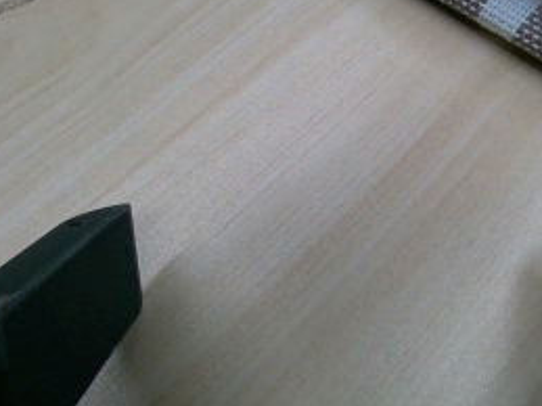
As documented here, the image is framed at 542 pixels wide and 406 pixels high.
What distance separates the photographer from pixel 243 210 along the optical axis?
10.8 cm

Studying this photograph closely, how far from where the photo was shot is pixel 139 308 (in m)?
0.096

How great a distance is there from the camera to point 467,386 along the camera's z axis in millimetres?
87

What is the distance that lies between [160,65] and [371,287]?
0.084 meters

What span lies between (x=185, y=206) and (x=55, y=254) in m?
0.043

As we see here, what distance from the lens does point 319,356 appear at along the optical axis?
0.093 m

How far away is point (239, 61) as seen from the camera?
12.7 cm

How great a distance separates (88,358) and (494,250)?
0.273 ft

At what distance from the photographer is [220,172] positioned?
0.113 metres

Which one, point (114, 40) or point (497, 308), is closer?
point (497, 308)

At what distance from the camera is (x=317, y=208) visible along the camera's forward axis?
0.106 metres

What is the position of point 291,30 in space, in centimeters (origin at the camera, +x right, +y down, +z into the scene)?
(0.6, -5.0, 13.1)

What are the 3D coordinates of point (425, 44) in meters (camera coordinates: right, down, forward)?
(0.044, -0.045, 0.124)

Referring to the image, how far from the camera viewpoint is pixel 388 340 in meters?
0.092

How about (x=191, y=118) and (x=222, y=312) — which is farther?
(x=191, y=118)

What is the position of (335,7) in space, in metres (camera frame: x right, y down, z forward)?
(0.020, -0.059, 0.133)

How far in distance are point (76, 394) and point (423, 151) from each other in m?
0.088

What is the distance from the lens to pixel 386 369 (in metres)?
0.090

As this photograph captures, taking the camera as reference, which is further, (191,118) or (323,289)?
(191,118)

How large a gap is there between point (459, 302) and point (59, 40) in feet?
0.424

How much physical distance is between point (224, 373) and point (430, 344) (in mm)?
42
